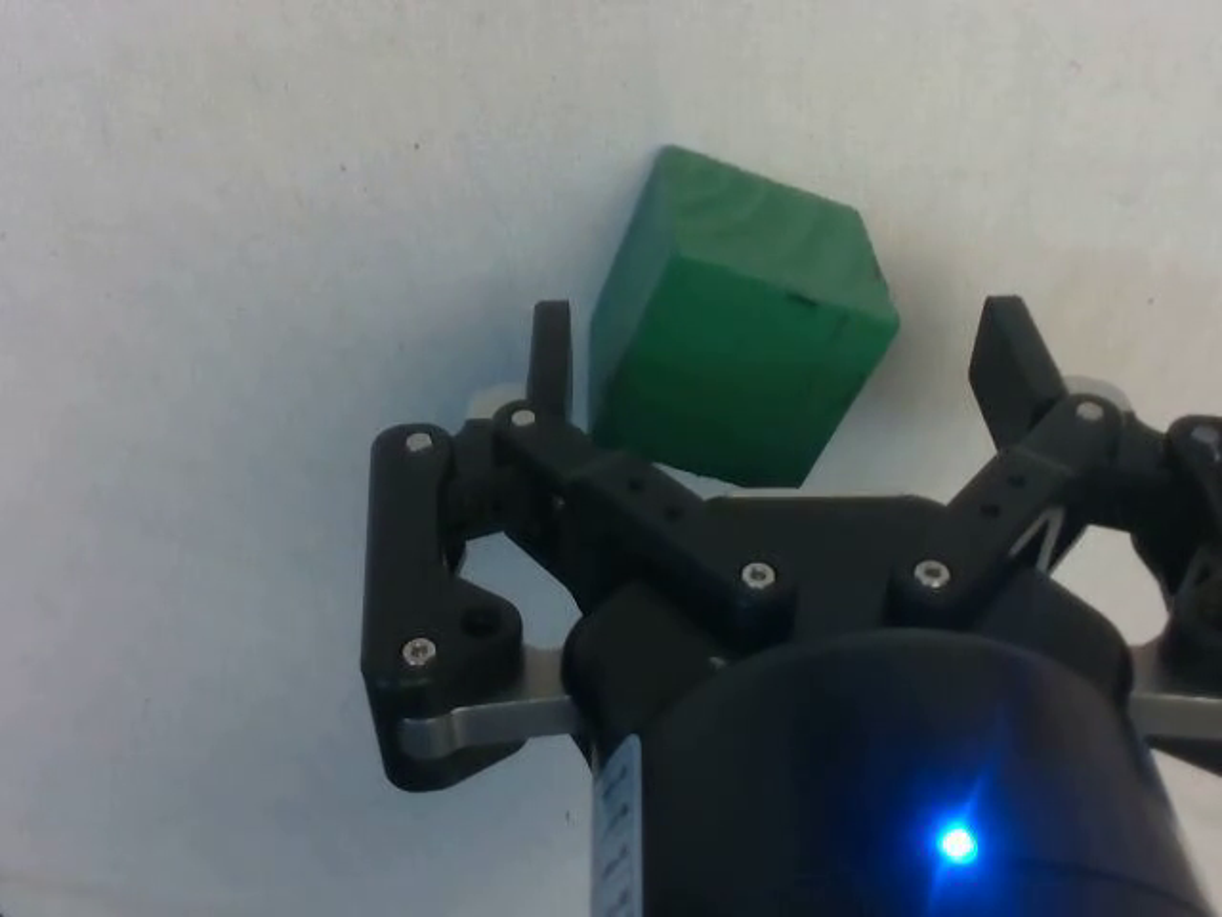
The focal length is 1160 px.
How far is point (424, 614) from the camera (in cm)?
15.0
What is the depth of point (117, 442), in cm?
31.3
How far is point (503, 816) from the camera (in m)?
0.419
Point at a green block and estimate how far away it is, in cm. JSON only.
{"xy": [745, 316], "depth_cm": 22.2}
